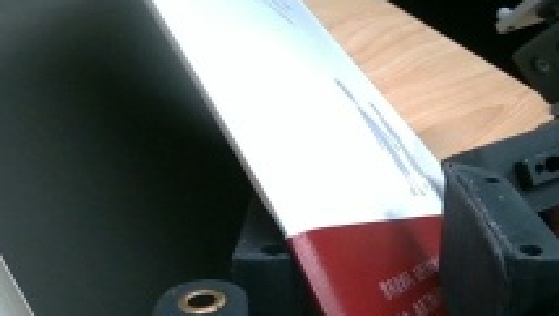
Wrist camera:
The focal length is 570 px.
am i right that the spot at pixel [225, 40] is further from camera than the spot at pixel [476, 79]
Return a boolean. false
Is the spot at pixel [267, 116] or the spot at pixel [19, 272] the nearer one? the spot at pixel [267, 116]
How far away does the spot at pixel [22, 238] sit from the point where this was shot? 13.8 cm
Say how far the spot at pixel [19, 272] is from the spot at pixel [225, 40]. 7.0 cm
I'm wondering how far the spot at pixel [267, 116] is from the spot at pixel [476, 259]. 4.7 cm
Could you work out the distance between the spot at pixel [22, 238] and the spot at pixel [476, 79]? 41.0 cm
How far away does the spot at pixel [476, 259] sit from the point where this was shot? 8.4 cm
